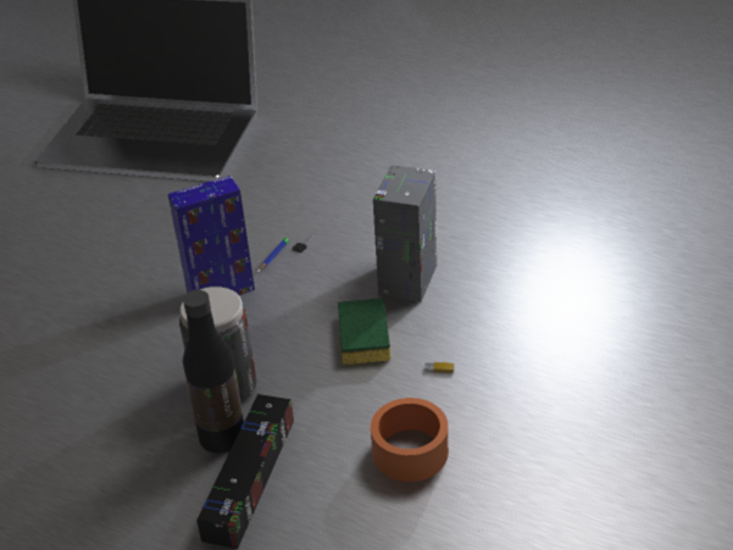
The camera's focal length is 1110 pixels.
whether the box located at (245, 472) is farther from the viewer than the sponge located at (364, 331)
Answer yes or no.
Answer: No.
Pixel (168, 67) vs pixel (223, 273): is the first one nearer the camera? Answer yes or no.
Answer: No.
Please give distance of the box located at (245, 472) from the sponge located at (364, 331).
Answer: 0.29 m.
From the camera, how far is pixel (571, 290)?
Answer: 1.62 m.
